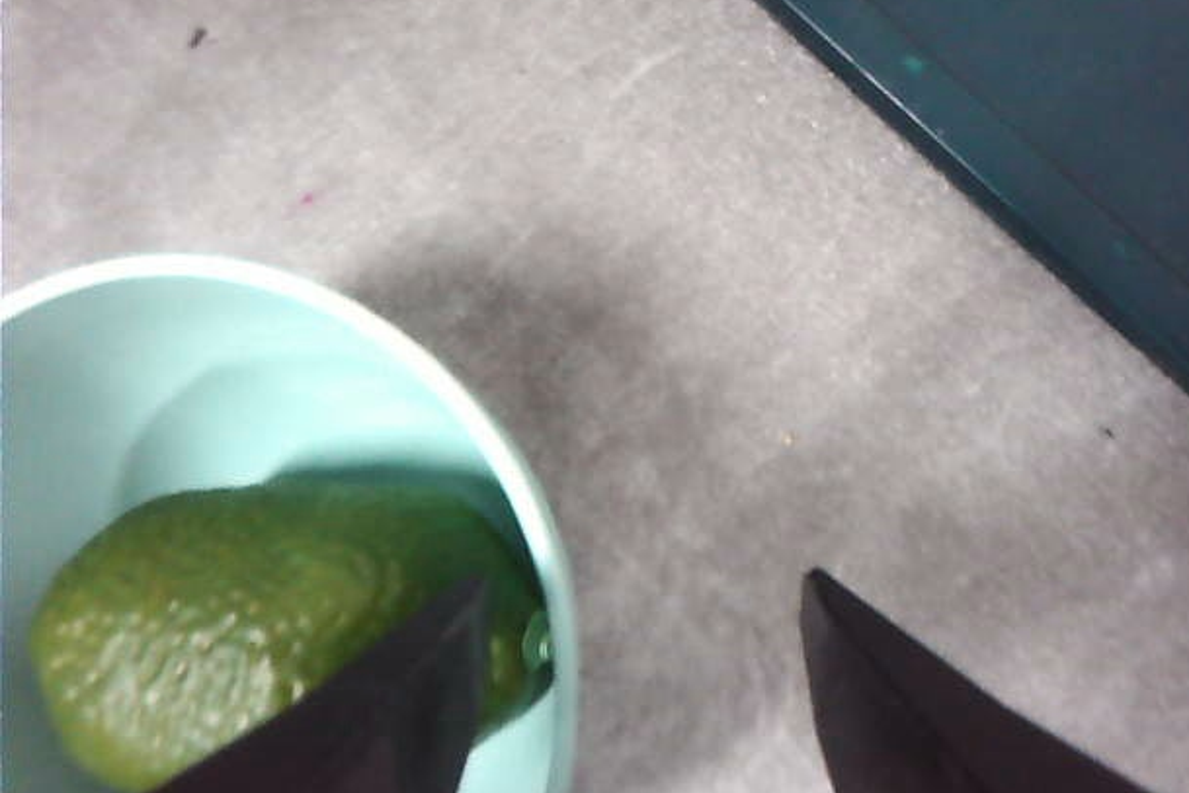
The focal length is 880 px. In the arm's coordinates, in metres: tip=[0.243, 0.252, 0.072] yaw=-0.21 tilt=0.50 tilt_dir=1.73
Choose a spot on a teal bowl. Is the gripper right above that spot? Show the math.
Teal bowl: pixel (163, 374)
Spot straight below the gripper: (691, 564)
Error right in the image ≈ -0.088 m
Error up in the image ≈ 0.033 m
Image right, in the arm's axes = (cos(yaw), sin(yaw)) = (cos(-0.21), sin(-0.21)) = (0.978, -0.208)
Image up, in the arm's axes = (-sin(yaw), cos(yaw)) = (0.208, 0.978)
Move = error right × image right + error up × image up = -0.088 × (0.978, -0.208) + 0.033 × (0.208, 0.978) = (-0.079, 0.051) m
Goal = tip + move = (0.243, 0.252) + (-0.079, 0.051) = (0.164, 0.303) m
Length of the move = √((-0.079)² + 0.051²) = 0.094 m
Lined up (within 0.02 m)? 0.094 ≥ 0.02, so no
